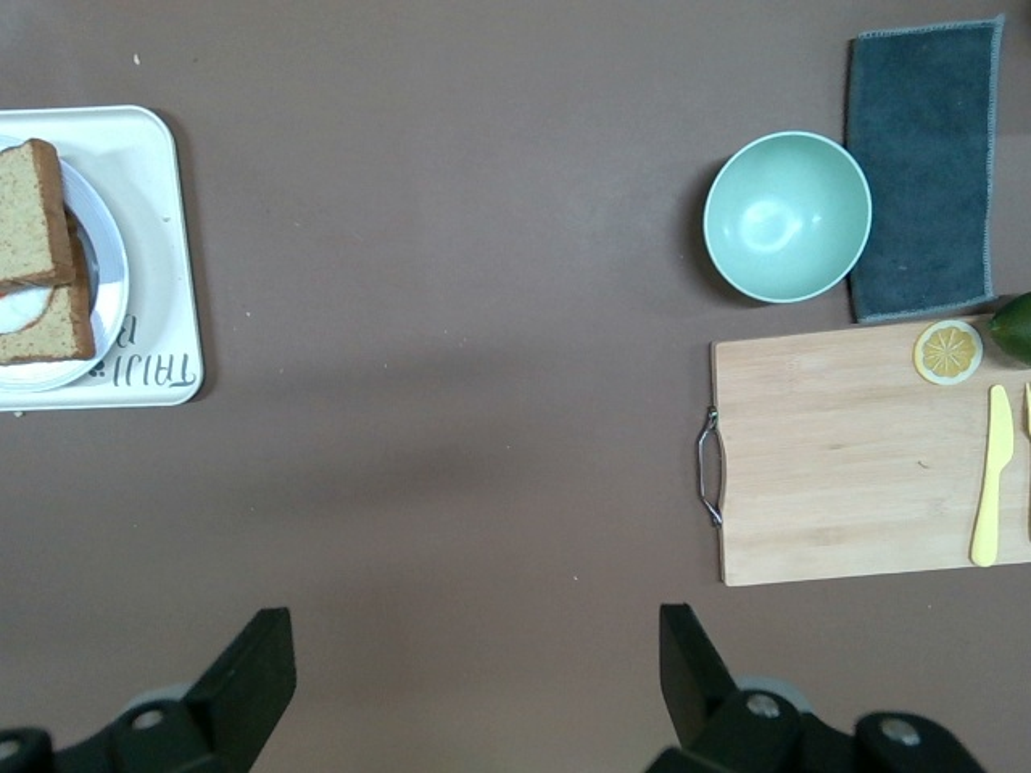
How broad is the green bowl? Report lengths in mm. A rough figure will do.
130 mm
